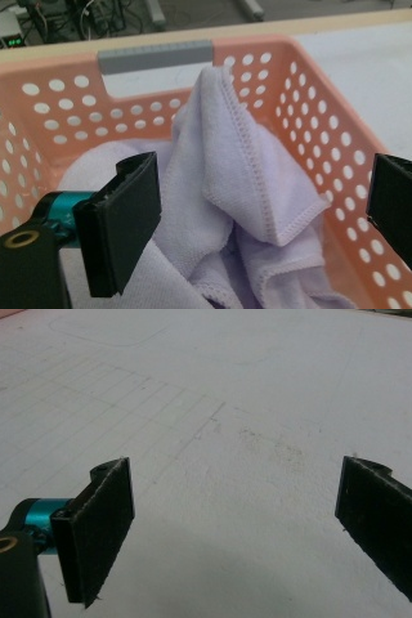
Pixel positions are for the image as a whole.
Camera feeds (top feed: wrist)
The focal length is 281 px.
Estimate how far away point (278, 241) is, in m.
0.157
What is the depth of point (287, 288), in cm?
17.1
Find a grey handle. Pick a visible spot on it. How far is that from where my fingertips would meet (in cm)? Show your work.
Where the fingertips would meet: pixel (260, 173), depth ≈ 11.4 cm
Grey handle: pixel (156, 54), depth ≈ 19.1 cm
Ahead = object depth - fingertip depth = 19.1 - 11.4 = 7.7 cm
Right of the fingertips ≈ -6.5 cm
Down from the fingertips ≈ -7.6 cm
Straight-line distance = √(ahead² + right² + down²) = √(7.7² + (-6.5)² + (-7.6)²) = 12.6 cm
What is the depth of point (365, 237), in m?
0.181
